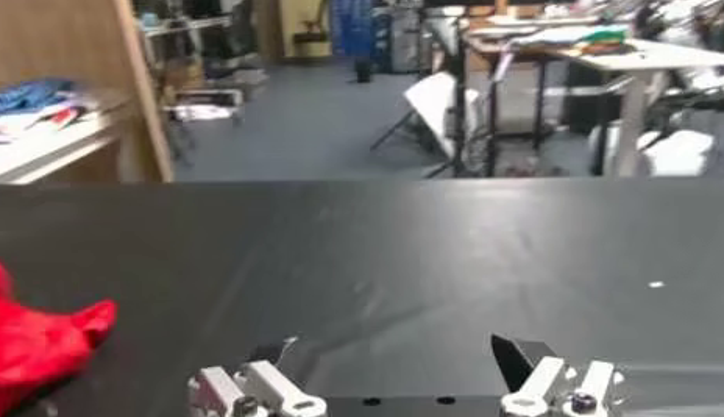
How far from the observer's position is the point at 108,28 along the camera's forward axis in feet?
4.70

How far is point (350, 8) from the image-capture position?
21.238ft

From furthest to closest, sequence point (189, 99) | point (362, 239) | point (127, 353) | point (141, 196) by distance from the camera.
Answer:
point (189, 99) → point (141, 196) → point (362, 239) → point (127, 353)

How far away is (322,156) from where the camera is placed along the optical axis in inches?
134.85

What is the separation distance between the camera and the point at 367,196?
24.26 inches

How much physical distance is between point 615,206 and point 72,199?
2.164 ft

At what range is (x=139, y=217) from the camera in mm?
603

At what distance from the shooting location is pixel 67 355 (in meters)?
0.35

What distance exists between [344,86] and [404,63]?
3.441 feet

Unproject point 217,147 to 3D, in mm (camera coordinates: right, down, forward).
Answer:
(-1042, -437, 3752)

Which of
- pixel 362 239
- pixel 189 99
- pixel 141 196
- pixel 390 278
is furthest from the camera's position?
pixel 189 99

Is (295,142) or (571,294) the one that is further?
(295,142)

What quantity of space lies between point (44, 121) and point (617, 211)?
1.05 meters

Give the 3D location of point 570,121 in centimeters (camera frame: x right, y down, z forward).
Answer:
(148.9, -62.3, 365.9)

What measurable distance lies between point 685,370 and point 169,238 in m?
0.47

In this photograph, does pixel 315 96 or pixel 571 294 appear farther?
pixel 315 96

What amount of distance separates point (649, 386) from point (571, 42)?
156.4cm

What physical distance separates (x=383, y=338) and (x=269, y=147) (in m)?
3.42

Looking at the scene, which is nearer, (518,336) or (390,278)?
(518,336)

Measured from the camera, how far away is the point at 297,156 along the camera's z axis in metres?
3.46

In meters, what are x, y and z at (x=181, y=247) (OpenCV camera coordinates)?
(-0.183, 0.040, 0.524)

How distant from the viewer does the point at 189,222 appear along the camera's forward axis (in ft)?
1.90

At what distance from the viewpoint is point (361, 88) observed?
5382 mm
